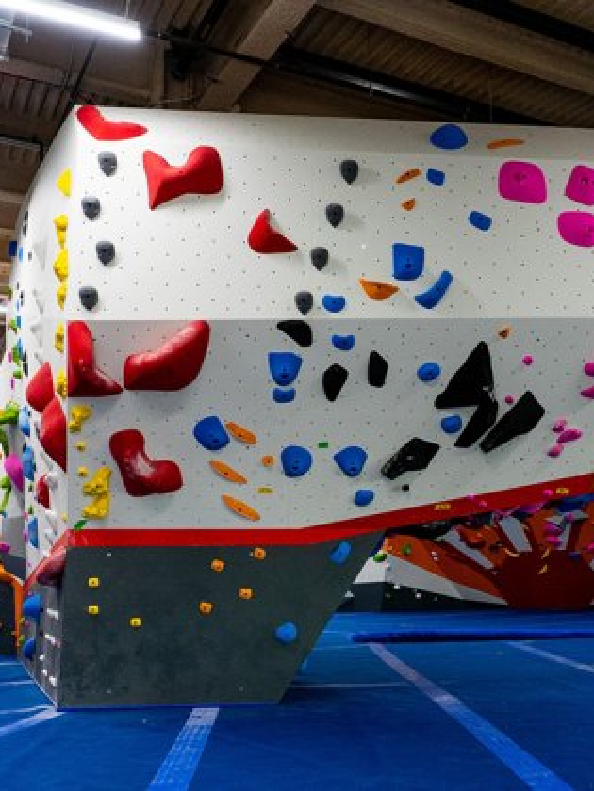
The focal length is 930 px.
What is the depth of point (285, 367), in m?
4.71
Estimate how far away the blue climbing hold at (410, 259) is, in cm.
481.2
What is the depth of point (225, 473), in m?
4.79
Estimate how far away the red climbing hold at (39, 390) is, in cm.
493.4
